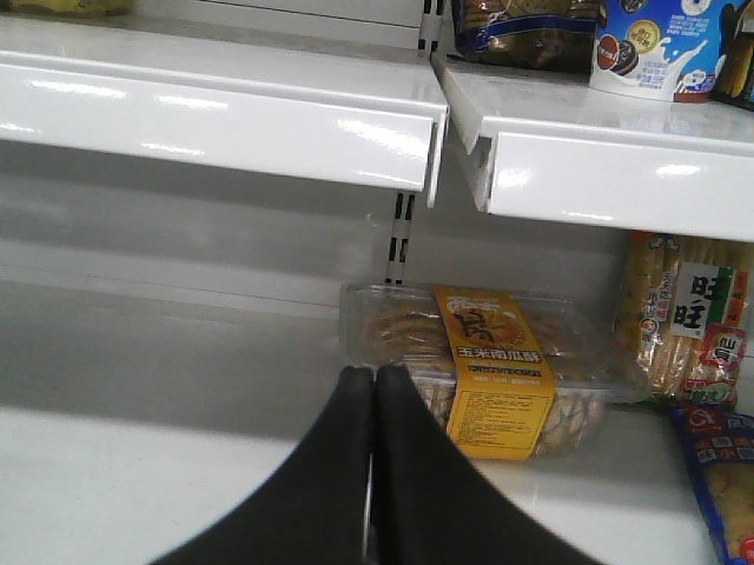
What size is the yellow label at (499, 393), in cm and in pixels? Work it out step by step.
Actual size ≈ 15.2 cm
Edge pixels: (490, 292), (506, 458)
Size in pixels = sqrt((506 - 490)^2 + (458 - 292)^2) = 167 px
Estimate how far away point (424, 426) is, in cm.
9.1
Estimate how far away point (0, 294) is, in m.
0.63
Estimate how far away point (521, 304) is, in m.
0.54
